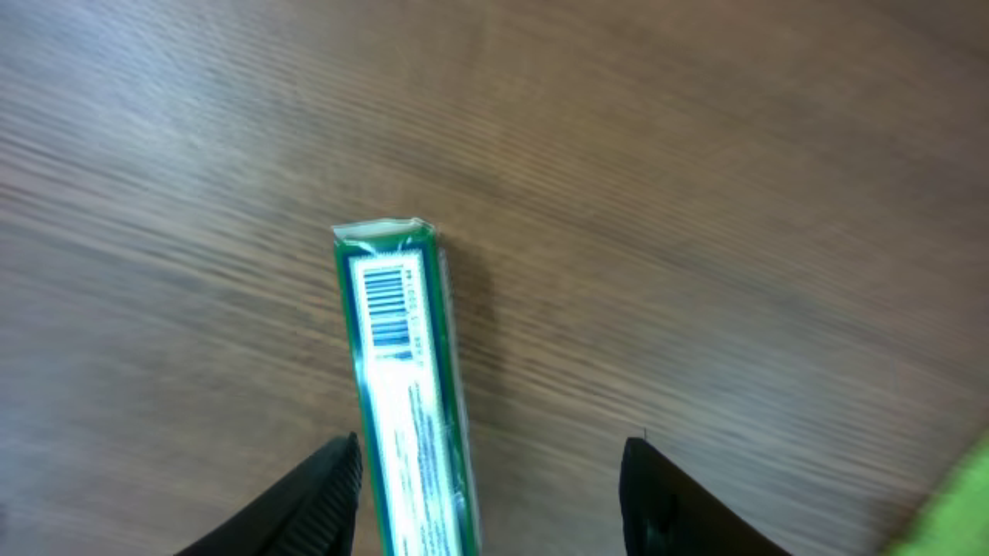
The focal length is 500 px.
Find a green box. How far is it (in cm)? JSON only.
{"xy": [390, 254], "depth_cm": 11.9}
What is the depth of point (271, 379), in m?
0.154
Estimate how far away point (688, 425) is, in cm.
16.9
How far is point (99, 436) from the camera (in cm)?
14.9
